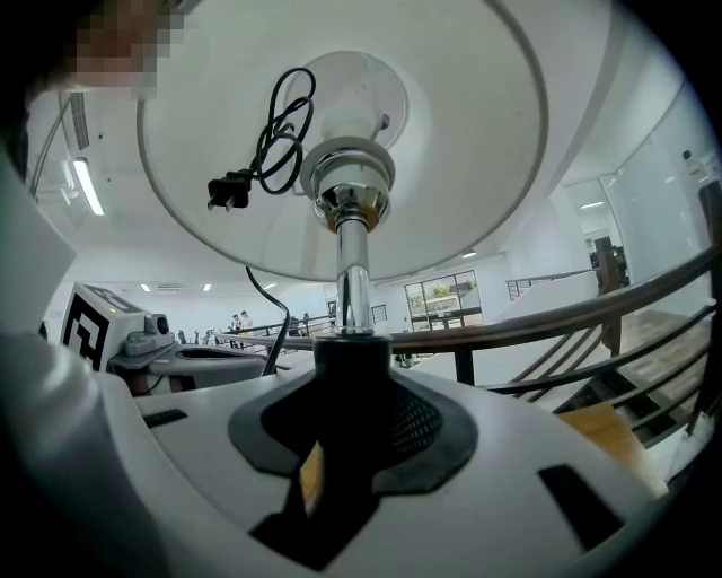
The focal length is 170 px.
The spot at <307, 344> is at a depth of 93.9 centimetres.
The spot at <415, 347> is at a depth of 56.7 centimetres.
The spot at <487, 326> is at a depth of 46.1 centimetres.
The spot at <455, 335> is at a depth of 50.6 centimetres.
